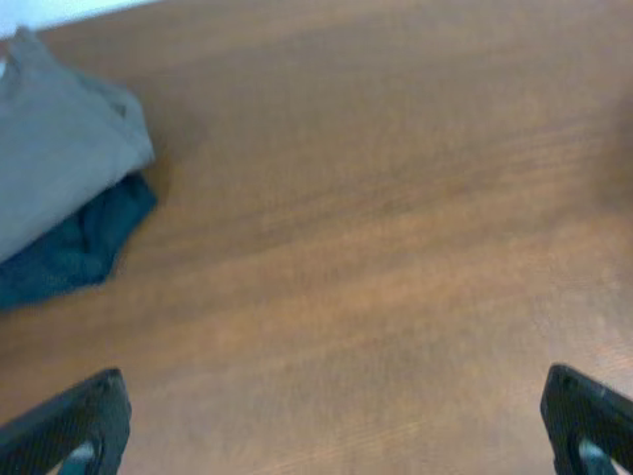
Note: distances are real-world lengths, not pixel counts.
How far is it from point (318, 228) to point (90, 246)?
0.192m

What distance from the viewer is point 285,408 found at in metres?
0.306

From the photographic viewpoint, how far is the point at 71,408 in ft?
0.256

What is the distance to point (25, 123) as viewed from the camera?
371mm

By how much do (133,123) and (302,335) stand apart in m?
0.247

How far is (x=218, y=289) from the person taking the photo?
36.0 centimetres

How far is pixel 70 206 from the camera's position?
1.163 ft

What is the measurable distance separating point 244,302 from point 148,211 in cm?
13.4

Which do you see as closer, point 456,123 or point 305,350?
point 305,350

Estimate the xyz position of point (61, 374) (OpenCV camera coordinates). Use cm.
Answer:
(-20.0, 10.8, 34.5)

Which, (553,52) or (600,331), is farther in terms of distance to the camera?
(553,52)

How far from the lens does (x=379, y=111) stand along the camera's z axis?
42.9 centimetres

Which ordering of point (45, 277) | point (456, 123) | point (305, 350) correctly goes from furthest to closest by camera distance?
1. point (456, 123)
2. point (45, 277)
3. point (305, 350)

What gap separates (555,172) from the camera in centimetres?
36.5

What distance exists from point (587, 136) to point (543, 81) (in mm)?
78

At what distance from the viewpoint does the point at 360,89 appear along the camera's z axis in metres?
0.447

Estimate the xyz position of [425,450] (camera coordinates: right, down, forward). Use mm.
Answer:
(72, 142, 280)
